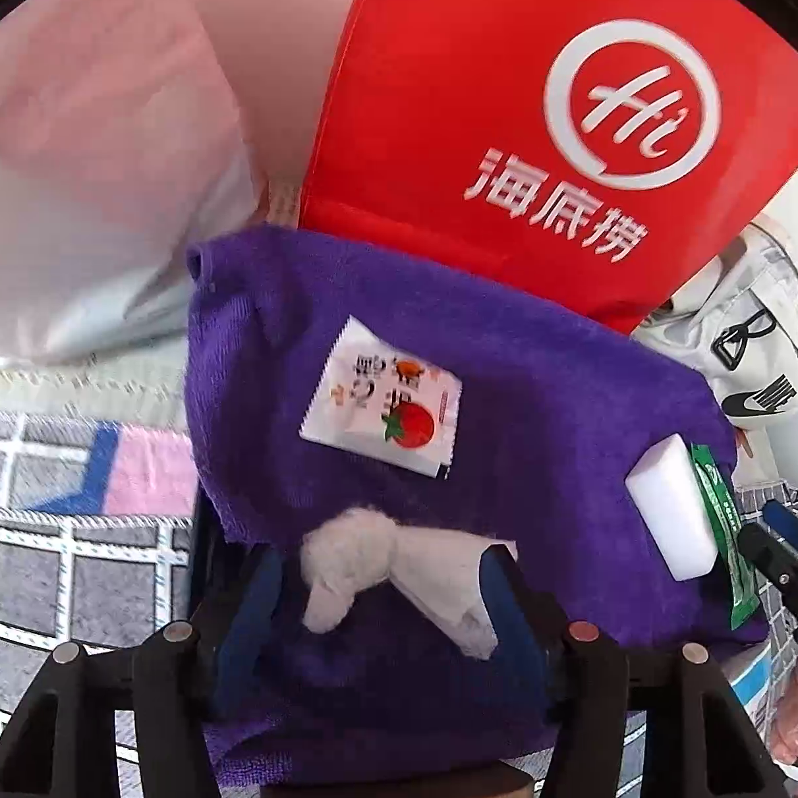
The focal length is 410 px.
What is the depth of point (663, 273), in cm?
17.5
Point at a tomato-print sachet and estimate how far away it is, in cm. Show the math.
Pixel: (387, 402)
Edge pixels: (322, 375), (456, 427)
Size in the image = √((456 − 322)² + (427 − 375)²) = 144 px
Physical size ≈ 6.2 cm
Depth = focal length × physical size / size in the image = 410 × 6.2 / 144 = 17.7 cm
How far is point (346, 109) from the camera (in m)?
0.113
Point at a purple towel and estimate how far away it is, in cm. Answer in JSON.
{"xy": [552, 412], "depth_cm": 21.1}
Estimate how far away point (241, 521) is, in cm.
11.8
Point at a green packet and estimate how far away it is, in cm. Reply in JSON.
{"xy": [723, 530], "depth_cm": 18.1}
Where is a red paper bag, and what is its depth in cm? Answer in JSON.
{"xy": [552, 143], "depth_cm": 11.7}
